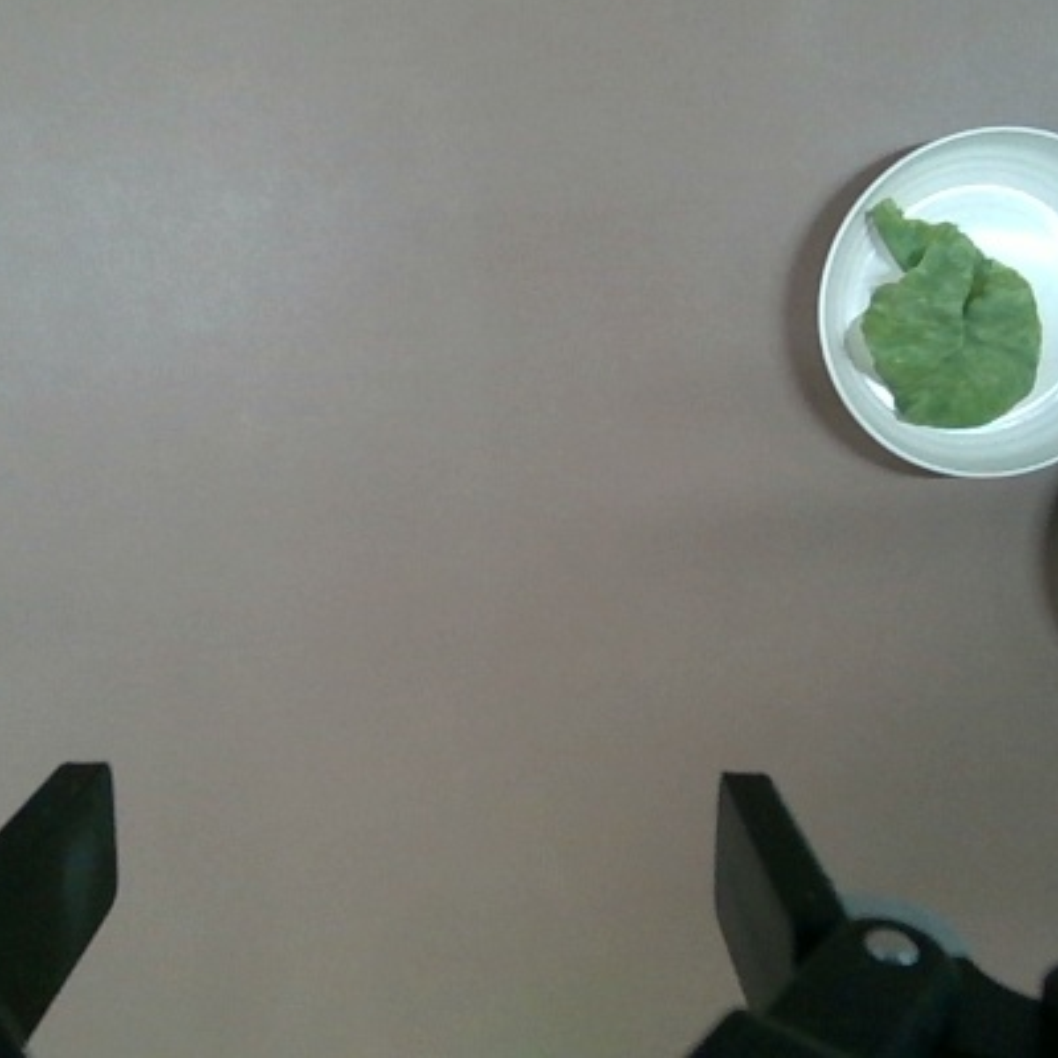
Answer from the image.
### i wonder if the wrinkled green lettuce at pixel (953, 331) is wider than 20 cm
No

